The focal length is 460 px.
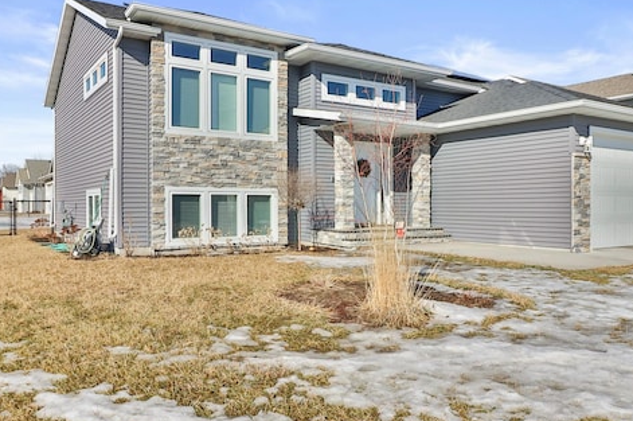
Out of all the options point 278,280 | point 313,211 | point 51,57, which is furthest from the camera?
point 51,57

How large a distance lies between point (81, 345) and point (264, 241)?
8042mm

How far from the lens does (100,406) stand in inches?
110

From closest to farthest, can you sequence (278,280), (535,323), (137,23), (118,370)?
(118,370) < (535,323) < (278,280) < (137,23)

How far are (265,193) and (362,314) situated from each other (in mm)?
7482

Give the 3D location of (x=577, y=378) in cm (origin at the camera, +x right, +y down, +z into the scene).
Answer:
(184, 119, 317)

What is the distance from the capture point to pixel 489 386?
3046 millimetres

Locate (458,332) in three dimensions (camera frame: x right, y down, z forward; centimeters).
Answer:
(138, 119, 439)

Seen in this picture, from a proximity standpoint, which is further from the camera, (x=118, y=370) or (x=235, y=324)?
(x=235, y=324)

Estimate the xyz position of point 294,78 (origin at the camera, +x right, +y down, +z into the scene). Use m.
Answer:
(-0.61, -3.76, 13.03)

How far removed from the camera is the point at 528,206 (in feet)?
38.5

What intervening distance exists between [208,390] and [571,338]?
3.27 metres

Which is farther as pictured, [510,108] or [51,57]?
[51,57]

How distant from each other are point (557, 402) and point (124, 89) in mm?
10470

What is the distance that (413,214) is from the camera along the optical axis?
14396mm

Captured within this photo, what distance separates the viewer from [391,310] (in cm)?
481

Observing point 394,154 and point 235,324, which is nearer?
point 235,324

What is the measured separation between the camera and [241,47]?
1157cm

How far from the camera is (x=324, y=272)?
807 centimetres

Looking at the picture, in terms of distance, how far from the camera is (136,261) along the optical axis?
32.0 feet

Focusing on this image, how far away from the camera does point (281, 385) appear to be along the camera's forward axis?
3.12 m

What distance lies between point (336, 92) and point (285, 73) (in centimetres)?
166

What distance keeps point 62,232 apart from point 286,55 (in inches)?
345
